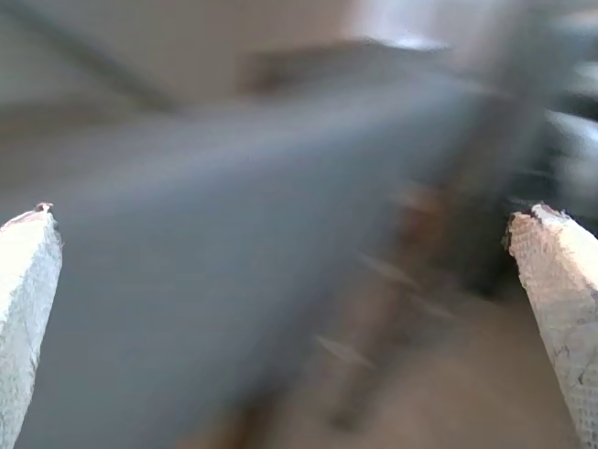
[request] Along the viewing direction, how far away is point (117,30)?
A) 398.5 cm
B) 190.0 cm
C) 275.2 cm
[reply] B
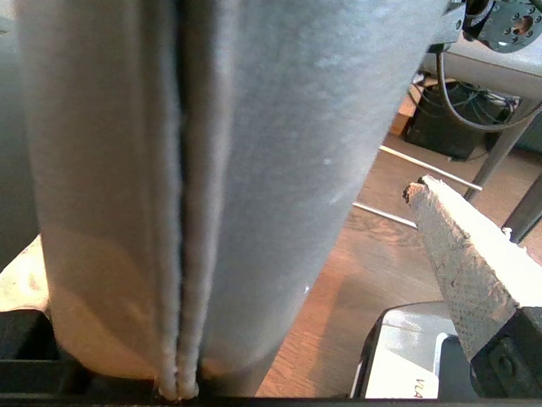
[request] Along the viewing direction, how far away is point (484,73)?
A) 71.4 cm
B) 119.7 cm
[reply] A
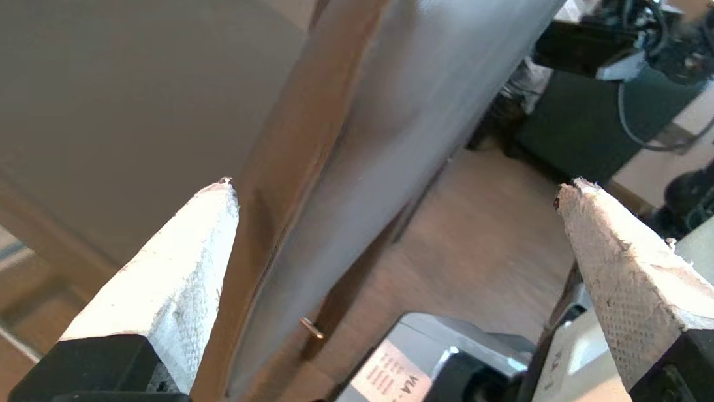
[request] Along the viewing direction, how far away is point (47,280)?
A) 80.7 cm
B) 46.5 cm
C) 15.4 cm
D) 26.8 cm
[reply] A
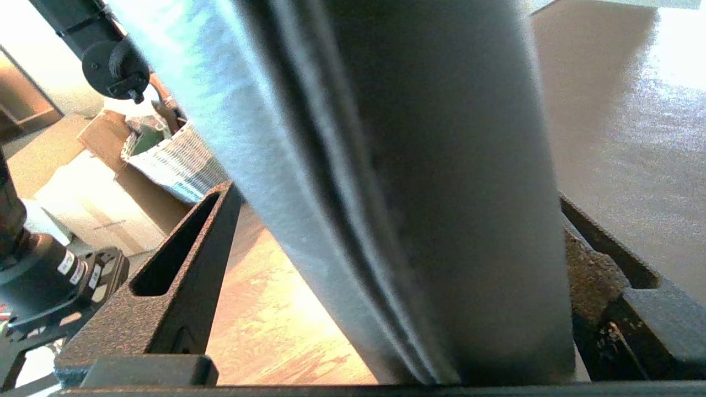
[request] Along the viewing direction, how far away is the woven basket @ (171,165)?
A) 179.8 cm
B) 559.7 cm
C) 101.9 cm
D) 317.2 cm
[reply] C
